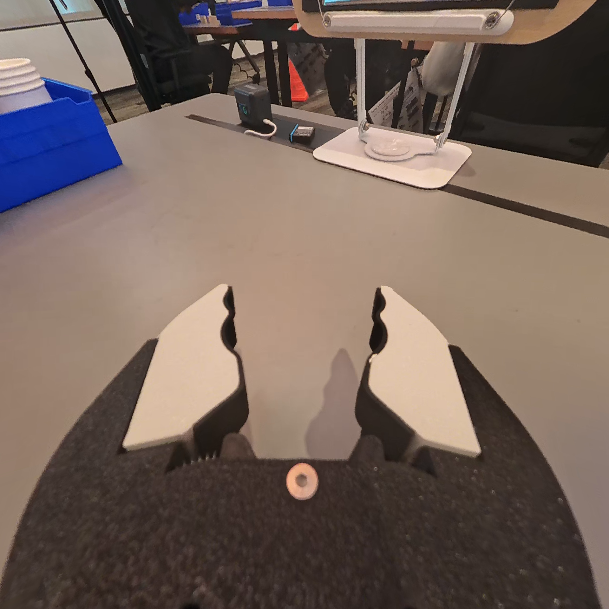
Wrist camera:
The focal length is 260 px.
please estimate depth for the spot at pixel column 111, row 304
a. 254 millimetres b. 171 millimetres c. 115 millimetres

a

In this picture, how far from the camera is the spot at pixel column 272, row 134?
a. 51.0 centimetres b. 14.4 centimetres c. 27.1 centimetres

a

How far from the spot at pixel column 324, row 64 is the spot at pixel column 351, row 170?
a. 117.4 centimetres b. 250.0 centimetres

b

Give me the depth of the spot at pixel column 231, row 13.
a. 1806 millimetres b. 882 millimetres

a

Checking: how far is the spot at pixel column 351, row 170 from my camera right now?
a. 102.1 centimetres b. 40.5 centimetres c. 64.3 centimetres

b

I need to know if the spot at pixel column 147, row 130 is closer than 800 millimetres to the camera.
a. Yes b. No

a

